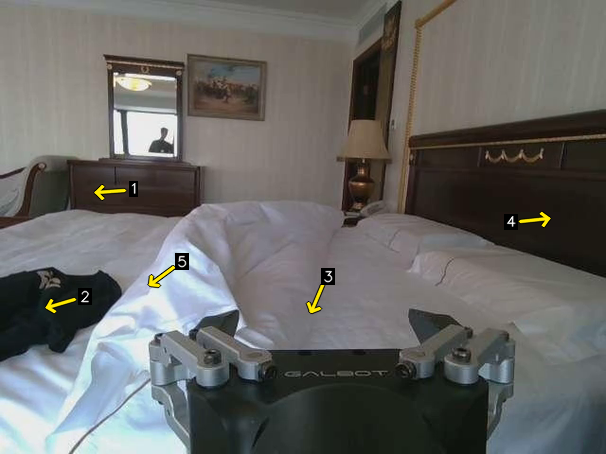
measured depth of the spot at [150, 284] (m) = 0.56
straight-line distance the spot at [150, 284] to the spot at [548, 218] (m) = 1.45
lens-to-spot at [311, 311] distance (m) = 0.84
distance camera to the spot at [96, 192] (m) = 3.38
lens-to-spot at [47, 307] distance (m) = 0.69
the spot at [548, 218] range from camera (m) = 1.41
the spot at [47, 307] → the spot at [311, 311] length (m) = 0.52
